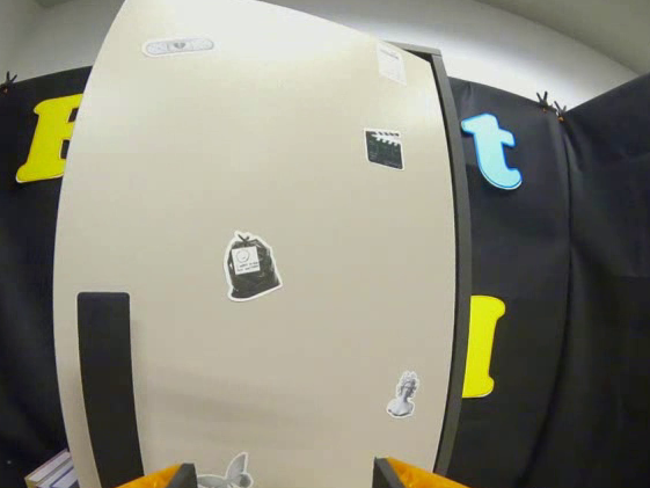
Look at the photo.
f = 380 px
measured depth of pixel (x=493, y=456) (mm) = 790
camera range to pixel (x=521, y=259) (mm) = 870
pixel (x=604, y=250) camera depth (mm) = 786
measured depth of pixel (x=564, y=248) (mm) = 889
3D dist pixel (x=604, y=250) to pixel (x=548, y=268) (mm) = 172
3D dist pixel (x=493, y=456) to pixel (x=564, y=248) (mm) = 664
